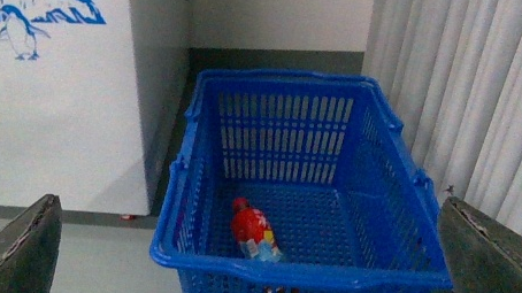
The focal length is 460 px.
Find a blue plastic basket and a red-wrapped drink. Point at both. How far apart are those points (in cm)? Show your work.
Blue plastic basket: pixel (306, 144), depth ≈ 86.5 cm
Red-wrapped drink: pixel (252, 231), depth ≈ 76.3 cm
Offset across the image ≈ 17.8 cm
Depth offset = 86.5 - 76.3 = 10.2 cm
Distance = √(offset across the image² + depth offset²) = √(17.8² + 10.2²) = 20.5 cm
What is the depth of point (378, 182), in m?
0.70
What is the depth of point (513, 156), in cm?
55.4
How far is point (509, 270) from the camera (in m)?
0.08
